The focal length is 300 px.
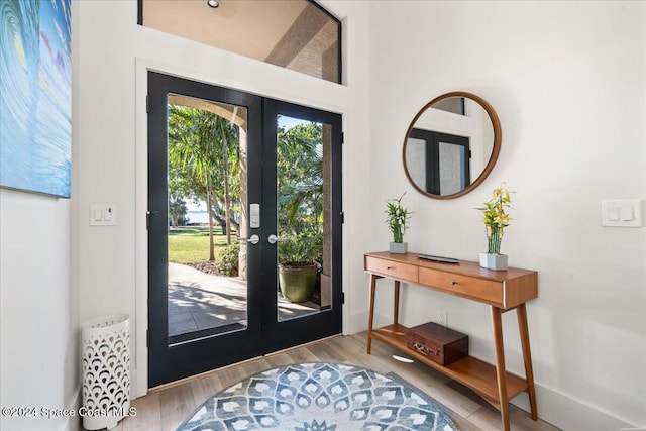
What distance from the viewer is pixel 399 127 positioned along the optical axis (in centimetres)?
272

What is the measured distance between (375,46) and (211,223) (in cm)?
235

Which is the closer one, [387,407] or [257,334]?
[387,407]

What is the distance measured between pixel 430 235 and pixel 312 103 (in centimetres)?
155

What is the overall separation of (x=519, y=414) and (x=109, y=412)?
7.72ft

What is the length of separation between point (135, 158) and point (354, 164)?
186 cm

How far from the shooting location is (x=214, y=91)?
2.25 m

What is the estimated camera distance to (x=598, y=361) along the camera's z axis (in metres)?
1.54

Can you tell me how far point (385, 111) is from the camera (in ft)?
9.41

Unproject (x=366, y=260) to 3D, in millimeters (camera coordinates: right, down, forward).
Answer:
(378, 391, 2559)

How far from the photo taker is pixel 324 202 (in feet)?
9.37

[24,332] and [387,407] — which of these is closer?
[24,332]

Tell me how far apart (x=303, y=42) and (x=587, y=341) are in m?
3.06

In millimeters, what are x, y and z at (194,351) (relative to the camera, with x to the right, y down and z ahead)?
(-926, 981, 2141)

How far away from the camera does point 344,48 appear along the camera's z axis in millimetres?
2996

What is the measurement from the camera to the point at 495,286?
62.0 inches

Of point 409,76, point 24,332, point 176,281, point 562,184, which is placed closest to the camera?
point 24,332

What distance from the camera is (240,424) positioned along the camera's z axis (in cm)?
165

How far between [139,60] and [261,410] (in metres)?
2.35

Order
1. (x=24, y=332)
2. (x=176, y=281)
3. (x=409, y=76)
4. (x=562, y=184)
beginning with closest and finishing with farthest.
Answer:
1. (x=24, y=332)
2. (x=562, y=184)
3. (x=176, y=281)
4. (x=409, y=76)

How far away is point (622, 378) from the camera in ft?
4.78

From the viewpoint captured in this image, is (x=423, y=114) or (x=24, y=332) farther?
(x=423, y=114)

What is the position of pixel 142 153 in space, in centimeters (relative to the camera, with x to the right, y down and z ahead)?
(-119, -41, 197)
